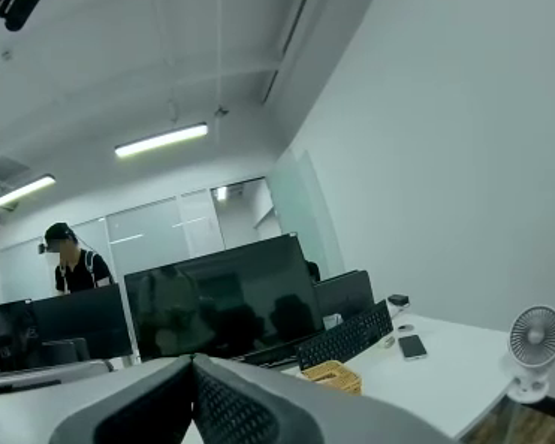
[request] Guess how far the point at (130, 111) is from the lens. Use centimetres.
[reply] It's about 257.5 centimetres away.
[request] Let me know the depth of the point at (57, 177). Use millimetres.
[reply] The camera is 2526 millimetres from the point at (57, 177).
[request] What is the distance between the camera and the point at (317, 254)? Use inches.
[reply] I'd say 113.6 inches.
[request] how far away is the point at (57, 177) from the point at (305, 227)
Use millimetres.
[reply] Looks like 4016 millimetres.
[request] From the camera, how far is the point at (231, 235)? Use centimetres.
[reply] Roughly 349.0 centimetres from the viewpoint.
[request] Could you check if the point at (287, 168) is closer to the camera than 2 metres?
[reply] no
